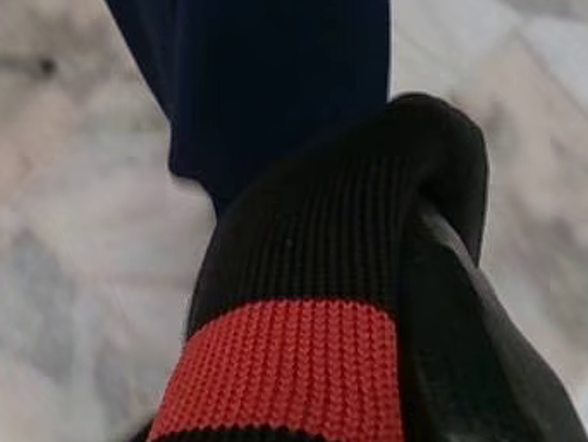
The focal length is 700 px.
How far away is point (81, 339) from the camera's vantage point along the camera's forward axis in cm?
75.6

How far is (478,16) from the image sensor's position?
93.5 centimetres

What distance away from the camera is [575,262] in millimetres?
788

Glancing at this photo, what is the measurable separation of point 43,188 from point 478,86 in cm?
55.0

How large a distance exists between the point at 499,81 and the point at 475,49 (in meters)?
0.056

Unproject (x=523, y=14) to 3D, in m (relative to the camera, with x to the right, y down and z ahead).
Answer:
(0.292, -0.263, 0.934)

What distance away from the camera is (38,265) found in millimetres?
796

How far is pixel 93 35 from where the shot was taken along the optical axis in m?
0.942

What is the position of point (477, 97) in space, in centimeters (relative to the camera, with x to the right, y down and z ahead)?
(22.1, -15.0, 88.3)

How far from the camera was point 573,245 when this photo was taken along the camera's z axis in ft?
2.614

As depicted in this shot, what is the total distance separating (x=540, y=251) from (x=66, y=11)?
2.281 feet

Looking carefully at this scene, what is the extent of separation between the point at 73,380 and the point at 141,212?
212mm

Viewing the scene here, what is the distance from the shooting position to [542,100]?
88.0cm

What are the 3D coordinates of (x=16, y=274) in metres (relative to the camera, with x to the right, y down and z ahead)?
(-0.325, 0.063, 0.792)

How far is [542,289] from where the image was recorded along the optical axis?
2.540 feet

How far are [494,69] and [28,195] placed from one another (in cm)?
59.7

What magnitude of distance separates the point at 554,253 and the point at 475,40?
29.8 cm

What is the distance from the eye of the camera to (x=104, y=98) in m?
0.896
